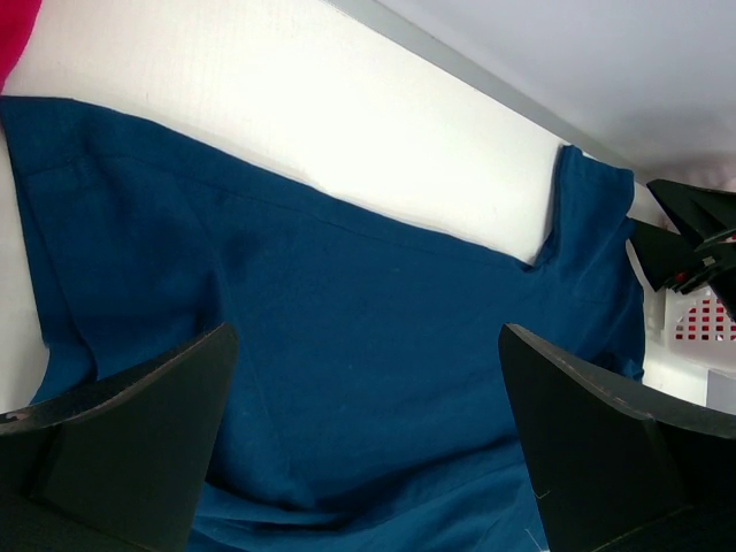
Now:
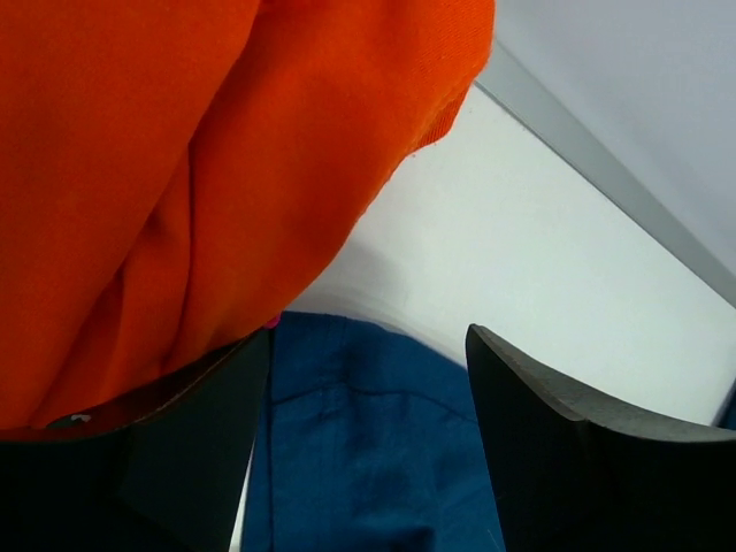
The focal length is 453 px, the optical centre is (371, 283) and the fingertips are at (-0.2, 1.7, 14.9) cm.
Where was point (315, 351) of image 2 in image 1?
[50, 128]
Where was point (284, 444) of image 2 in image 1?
[49, 215]
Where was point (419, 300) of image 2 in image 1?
[154, 92]
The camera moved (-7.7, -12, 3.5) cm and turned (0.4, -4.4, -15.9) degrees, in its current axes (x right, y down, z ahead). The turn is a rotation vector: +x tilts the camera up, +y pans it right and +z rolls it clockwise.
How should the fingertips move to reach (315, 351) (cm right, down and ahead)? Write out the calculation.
In image 1: (50, 128)
Lens distortion: small
Corrected for the turn = (50, 128) rotated by (-0.4, 4.4, 15.9) degrees = (151, 65)
Disparity in y = 65 - 351 = -286 px
Pixels from centre = 65 - 283 = -218 px
Depth = (focal length × move down - pixels from centre × move ahead) / disparity = (453 × (-12) - (-218) × 3.5) / (-286) = (-5436 - (-763)) / (-286) = -4673 / (-286) = 16.3 cm
Right of the camera = (x - centre x) × depth / focal length = (315 - 371) × 16.3 / 453 = -2.0 cm
Down from the camera = (y - centre y) × depth / focal length = (351 - 283) × 16.3 / 453 = 2.4 cm
Offset = (right, down, depth) - fingertips = (-2.0, 2.4, 16.3) - (-0.2, 1.7, 14.9) = (-1.8, 0.7, 1.4) cm
Between the fingers? maybe
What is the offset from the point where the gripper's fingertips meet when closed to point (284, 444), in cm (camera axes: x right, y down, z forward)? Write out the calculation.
In image 1: (49, 215)
Lens distortion: small
Corrected for the turn = (49, 215) rotated by (-0.4, 4.4, 15.9) degrees = (127, 145)
Disparity in y = 145 - 444 = -299 px
Pixels from centre = 145 - 283 = -138 px
Depth = (focal length × move down - pixels from centre × move ahead) / disparity = (453 × (-12) - (-138) × 3.5) / (-299) = (-5436 - (-483)) / (-299) = -4953 / (-299) = 16.6 cm
Right of the camera = (x - centre x) × depth / focal length = (284 - 371) × 16.6 / 453 = -3.2 cm
Down from the camera = (y - centre y) × depth / focal length = (444 - 283) × 16.6 / 453 = 5.9 cm
Offset = (right, down, depth) - fingertips = (-3.2, 5.9, 16.6) - (-0.2, 1.7, 14.9) = (-3.0, 4.2, 1.7) cm
Between the fingers? no
